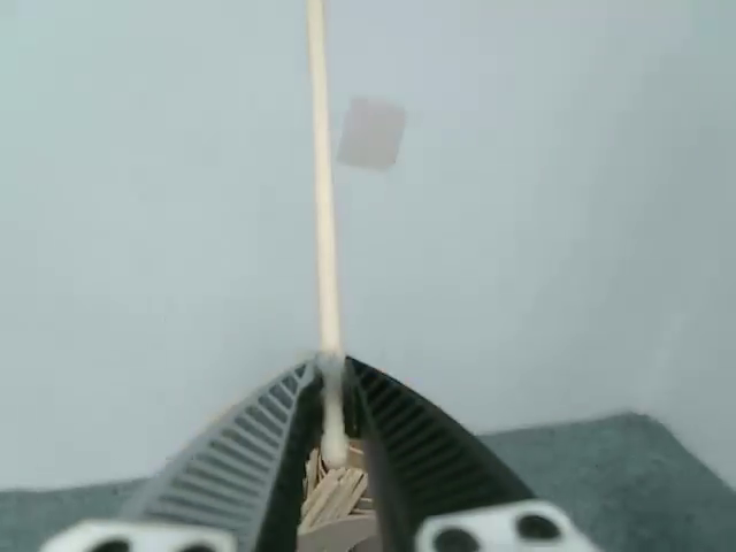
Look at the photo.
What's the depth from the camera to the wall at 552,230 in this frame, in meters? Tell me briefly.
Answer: Roughly 0.581 metres from the viewpoint.
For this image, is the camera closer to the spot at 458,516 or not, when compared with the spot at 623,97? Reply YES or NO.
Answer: YES
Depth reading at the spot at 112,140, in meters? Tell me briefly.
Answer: Roughly 0.401 metres.
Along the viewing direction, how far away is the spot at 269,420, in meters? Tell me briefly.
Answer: Roughly 0.103 metres from the viewpoint.
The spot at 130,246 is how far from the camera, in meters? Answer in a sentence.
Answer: I'd say 0.440 metres.
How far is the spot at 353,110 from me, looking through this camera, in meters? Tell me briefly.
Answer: 0.445 metres, roughly.
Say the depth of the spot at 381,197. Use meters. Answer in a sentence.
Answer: The spot at 381,197 sits about 0.493 metres away.
